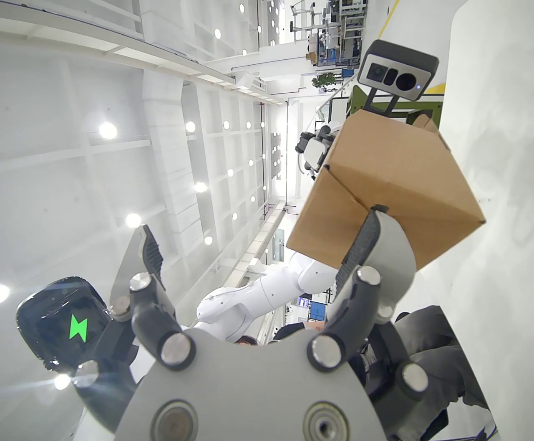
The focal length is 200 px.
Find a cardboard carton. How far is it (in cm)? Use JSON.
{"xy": [403, 167], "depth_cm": 10.7}
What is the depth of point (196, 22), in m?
4.190
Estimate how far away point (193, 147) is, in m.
4.969
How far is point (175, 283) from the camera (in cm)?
464.8
